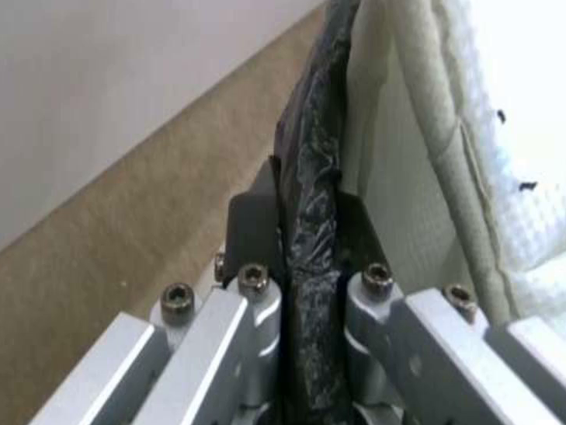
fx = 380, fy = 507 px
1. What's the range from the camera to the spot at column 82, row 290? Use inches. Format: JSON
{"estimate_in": 17.7}
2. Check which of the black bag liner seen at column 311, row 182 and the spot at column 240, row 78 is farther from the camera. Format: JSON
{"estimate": "spot at column 240, row 78"}
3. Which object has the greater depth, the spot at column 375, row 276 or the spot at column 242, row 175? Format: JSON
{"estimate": "spot at column 242, row 175"}
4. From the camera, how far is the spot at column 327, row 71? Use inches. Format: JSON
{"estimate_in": 4.8}
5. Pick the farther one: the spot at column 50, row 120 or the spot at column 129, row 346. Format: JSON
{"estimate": "spot at column 50, row 120"}
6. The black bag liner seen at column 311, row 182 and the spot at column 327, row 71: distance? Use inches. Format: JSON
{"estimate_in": 1.2}
